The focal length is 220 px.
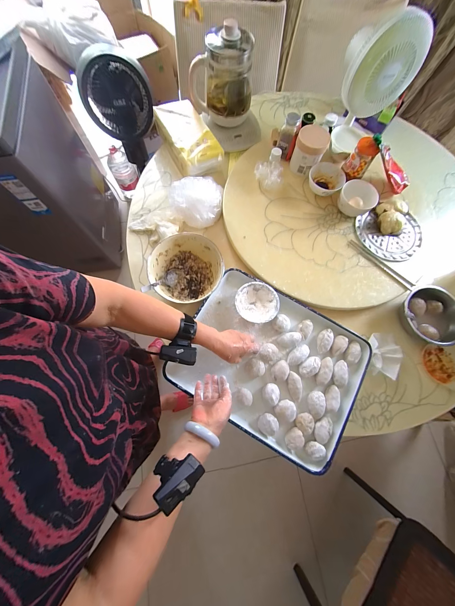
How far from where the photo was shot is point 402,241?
0.69 m

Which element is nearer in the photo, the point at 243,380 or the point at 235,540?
the point at 243,380

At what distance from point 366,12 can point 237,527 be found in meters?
2.56

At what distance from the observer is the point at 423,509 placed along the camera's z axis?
1243mm

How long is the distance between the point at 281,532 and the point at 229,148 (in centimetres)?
177.3

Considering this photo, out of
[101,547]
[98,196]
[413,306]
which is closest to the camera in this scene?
[101,547]

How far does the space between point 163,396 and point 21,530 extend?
1096mm

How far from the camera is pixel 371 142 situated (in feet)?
2.09

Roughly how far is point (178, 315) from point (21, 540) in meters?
0.31

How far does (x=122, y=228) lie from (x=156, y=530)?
1.68m

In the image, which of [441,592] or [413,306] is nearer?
[413,306]

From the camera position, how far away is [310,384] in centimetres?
58.1

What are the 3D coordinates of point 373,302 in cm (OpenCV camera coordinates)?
(41.4, -0.3, 62.0)

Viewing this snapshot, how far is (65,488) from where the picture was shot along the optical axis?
0.671 feet

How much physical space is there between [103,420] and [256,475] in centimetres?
119.9

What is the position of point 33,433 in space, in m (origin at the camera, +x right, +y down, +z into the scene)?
(-0.167, 0.113, 0.188)

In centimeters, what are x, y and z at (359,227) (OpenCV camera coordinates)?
(42.2, -24.3, 69.8)

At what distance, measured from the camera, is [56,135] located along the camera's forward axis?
1.07 m

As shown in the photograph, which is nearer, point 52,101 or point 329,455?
point 329,455

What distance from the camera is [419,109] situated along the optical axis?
1.38 m

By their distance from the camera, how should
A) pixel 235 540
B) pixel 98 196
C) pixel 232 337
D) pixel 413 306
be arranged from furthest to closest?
pixel 98 196 → pixel 235 540 → pixel 413 306 → pixel 232 337

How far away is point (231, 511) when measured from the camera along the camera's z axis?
114.1 centimetres

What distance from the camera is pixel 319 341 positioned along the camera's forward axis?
593 mm
